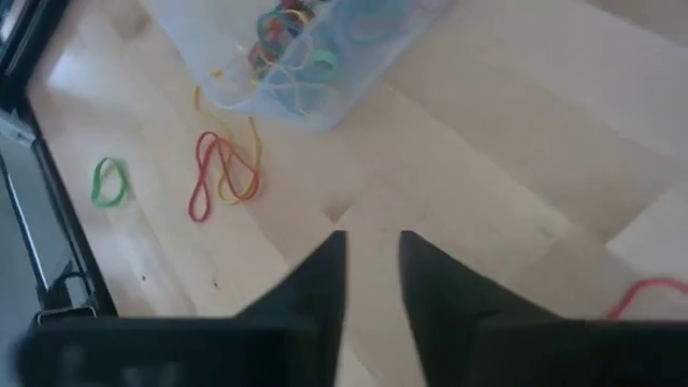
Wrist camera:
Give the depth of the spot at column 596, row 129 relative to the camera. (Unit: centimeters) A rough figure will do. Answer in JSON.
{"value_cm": 17}
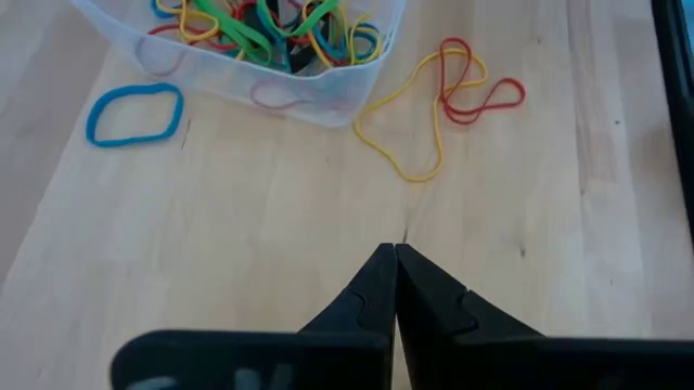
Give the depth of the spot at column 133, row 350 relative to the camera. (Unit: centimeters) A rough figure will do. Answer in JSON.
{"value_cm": 4}
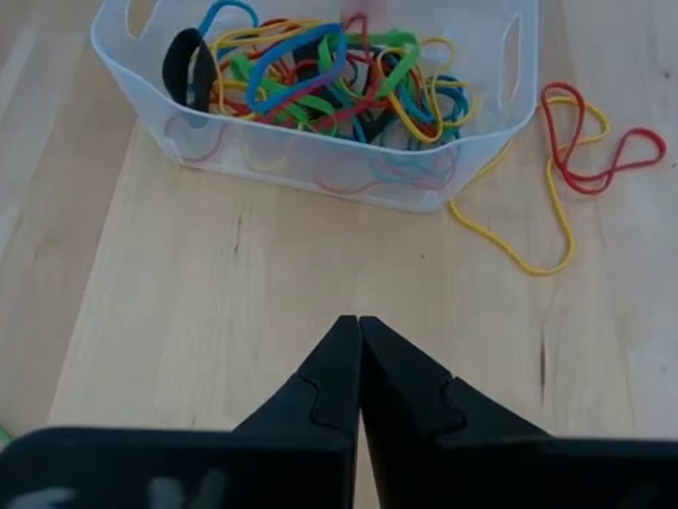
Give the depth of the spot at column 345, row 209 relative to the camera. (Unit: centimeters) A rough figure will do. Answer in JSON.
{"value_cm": 26}
